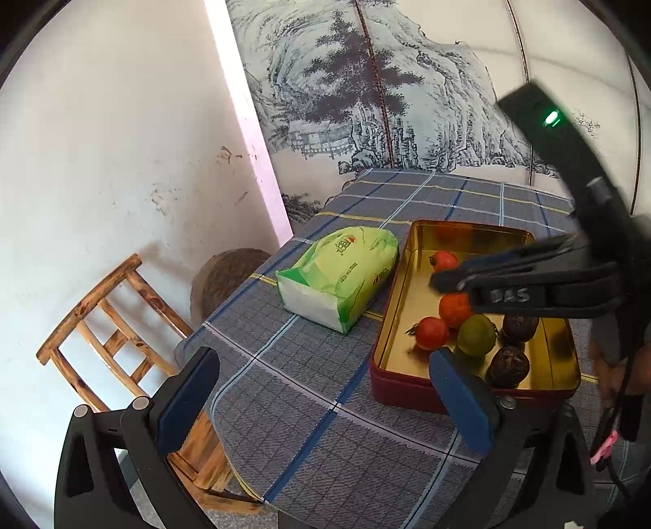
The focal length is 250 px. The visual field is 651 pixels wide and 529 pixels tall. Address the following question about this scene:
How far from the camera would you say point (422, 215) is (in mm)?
437

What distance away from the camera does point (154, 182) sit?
63.3 cm

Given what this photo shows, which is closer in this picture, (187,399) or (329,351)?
(187,399)

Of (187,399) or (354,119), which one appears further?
(354,119)

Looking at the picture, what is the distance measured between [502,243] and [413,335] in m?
0.195

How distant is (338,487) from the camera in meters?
0.138

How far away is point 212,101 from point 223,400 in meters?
1.002

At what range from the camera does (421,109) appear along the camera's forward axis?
60.7cm

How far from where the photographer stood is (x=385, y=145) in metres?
0.740

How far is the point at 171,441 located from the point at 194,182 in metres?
0.906

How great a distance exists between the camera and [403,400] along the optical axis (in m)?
0.170

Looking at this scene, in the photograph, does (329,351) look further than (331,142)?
No

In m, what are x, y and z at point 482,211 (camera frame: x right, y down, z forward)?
(0.314, -0.129, 0.412)

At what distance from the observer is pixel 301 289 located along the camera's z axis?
0.259 meters

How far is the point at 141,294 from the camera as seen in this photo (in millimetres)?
519

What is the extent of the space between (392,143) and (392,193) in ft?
0.996

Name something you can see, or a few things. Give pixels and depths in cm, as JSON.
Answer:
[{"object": "wooden chair", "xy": [122, 326], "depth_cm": 47.1}, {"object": "painted screen", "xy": [387, 102], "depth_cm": 63.6}, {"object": "green tissue pack", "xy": [340, 277], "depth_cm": 24.8}]

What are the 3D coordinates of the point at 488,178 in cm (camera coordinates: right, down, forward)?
(54.0, -32.3, 64.9)
